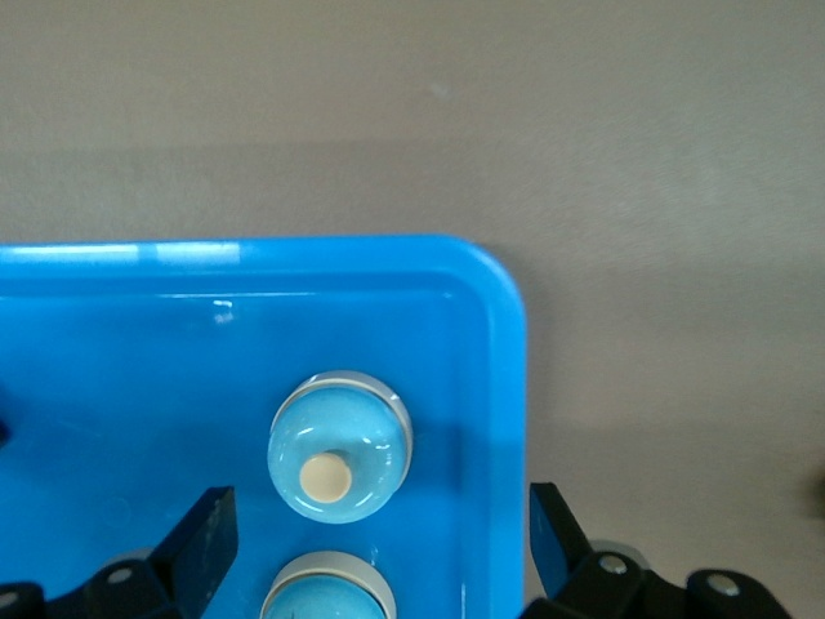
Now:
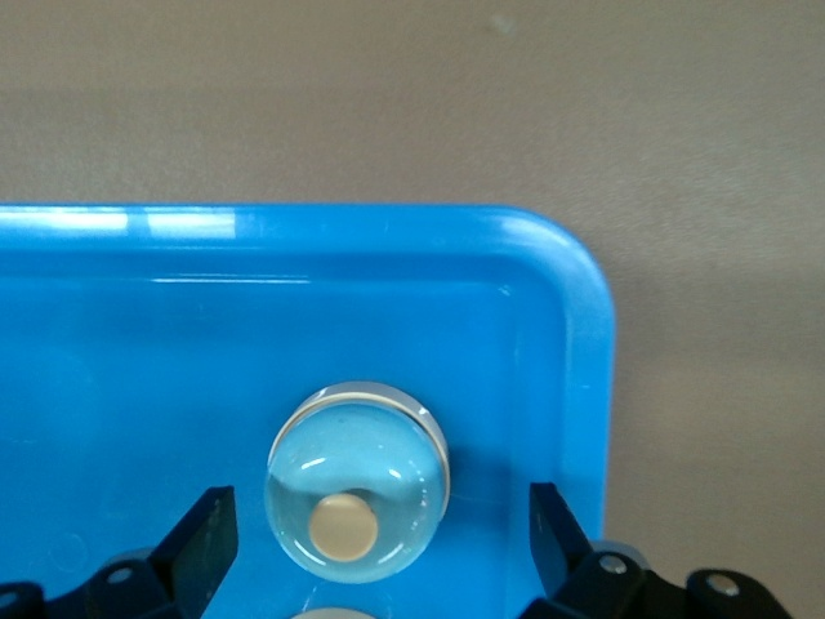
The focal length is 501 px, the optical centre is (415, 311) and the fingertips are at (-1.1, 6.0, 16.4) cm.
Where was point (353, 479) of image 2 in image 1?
[333, 443]
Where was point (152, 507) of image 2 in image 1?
[181, 474]
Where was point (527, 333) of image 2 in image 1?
[466, 330]
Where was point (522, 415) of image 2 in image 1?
[465, 393]
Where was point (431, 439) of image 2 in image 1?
[393, 412]
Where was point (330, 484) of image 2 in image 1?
[316, 446]
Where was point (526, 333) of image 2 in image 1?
[466, 330]
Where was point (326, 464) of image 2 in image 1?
[313, 432]
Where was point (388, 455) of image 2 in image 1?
[359, 425]
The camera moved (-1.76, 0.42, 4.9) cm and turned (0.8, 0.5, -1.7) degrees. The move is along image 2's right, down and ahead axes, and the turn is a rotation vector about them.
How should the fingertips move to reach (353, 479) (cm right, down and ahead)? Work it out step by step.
In image 1: (333, 443)
Lens distortion: small
With the camera's turn undone = (333, 443) rotated by (-0.8, -0.5, 1.7) degrees = (324, 448)
Disparity in y = 448 - 479 = -31 px
Pixels from centre = 448 - 311 = 137 px
Depth = (focal length * move down - pixels from centre * move ahead) / disparity = (501 * 0.42 - 137 * 4.9) / (-31) = (210.42 - 671.3) / (-31) = -460.88 / (-31) = 14.9 cm
Right of the camera = (x - centre x) * depth / focal length = (353 - 415) * 14.9 / 501 = -1.8 cm
Down from the camera = (y - centre y) * depth / focal length = (479 - 311) * 14.9 / 501 = 5.0 cm
Offset = (right, down, depth) - fingertips = (-1.8, 5.0, 14.9) - (-1.1, 6.0, 16.4) = (-0.7, -1.0, -1.5) cm
Is that point where the fingertips would close? maybe
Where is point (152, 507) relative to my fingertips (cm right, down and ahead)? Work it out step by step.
In image 1: (181, 474)
Lens distortion: small
With the camera's turn undone = (181, 474) rotated by (-0.8, -0.5, 1.7) degrees = (170, 475)
Disparity in y = 475 - 507 = -32 px
Pixels from centre = 475 - 311 = 164 px
Depth = (focal length * move down - pixels from centre * move ahead) / disparity = (501 * 0.42 - 164 * 4.9) / (-32) = (210.42 - 803.6) / (-32) = -593.18 / (-32) = 18.5 cm
Right of the camera: about -9.8 cm
Down from the camera: about 7.4 cm
Offset = (right, down, depth) - fingertips = (-9.8, 7.4, 18.5) - (-1.1, 6.0, 16.4) = (-8.7, 1.4, 2.1) cm
Is that point where the fingertips would close? no
